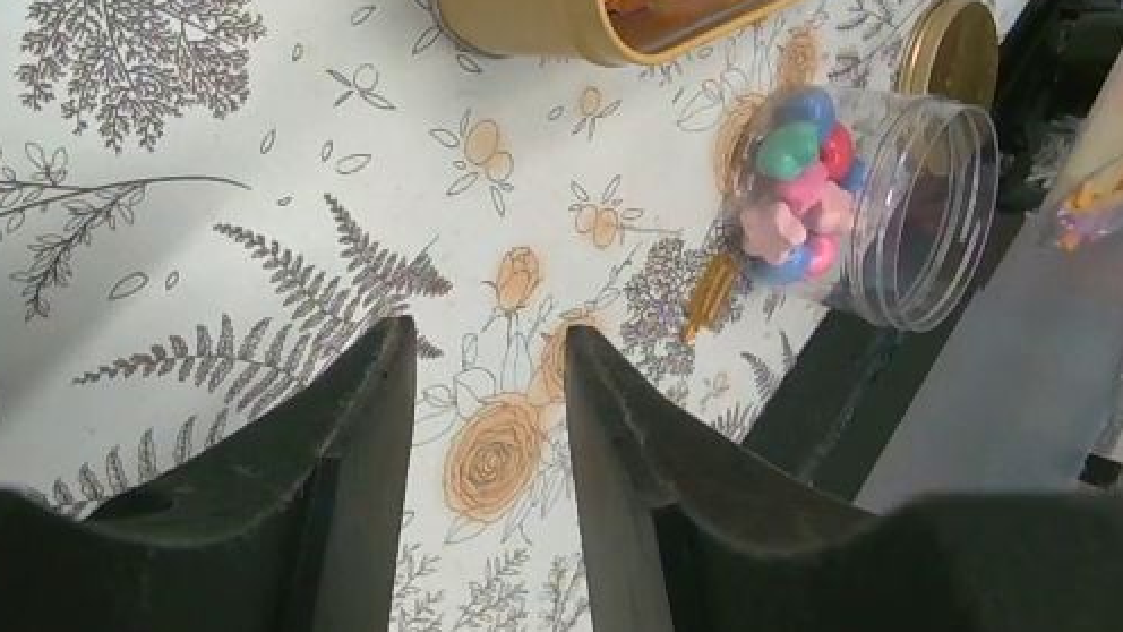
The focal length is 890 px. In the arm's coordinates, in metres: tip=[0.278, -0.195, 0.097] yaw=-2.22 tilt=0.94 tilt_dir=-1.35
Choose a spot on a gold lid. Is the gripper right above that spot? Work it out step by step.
Gold lid: pixel (949, 62)
Where the gripper would land: (266, 256)
Gap right in the picture ≈ 0.334 m
Gap up in the picture ≈ 0.041 m
Picture right, in the arm's axes = (cos(yaw), sin(yaw)) = (cos(-2.22), sin(-2.22)) = (-0.605, -0.797)
Picture up, in the arm's axes = (-sin(yaw), cos(yaw)) = (0.797, -0.605)
Move = gap right × picture right + gap up × picture up = 0.334 × (-0.605, -0.797) + 0.041 × (0.797, -0.605) = (-0.169, -0.291) m
New position = tip + move = (0.278, -0.195) + (-0.169, -0.291) = (0.109, -0.486) m
Length of the move = √((-0.169)² + (-0.291)²) = 0.337 m
Lined up (within 0.02 m)? 0.337 ≥ 0.02, so no
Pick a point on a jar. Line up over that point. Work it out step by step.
Jar: pixel (859, 209)
Where the gripper would land: (266, 256)
Gap right in the picture ≈ 0.201 m
Gap up in the picture ≈ -0.007 m (measured parallel to the ground, though from here the point appears above the landing spot)
Picture right, in the arm's axes = (cos(yaw), sin(yaw)) = (cos(-2.22), sin(-2.22)) = (-0.605, -0.797)
Picture up, in the arm's axes = (-sin(yaw), cos(yaw)) = (0.797, -0.605)
Move = gap right × picture right + gap up × picture up = 0.201 × (-0.605, -0.797) + (-0.007) × (0.797, -0.605) = (-0.127, -0.156) m
New position = tip + move = (0.278, -0.195) + (-0.127, -0.156) = (0.151, -0.351) m
Length of the move = √((-0.127)² + (-0.156)²) = 0.201 m
Already lined up (within 0.02 m)? 0.201 ≥ 0.02, so no
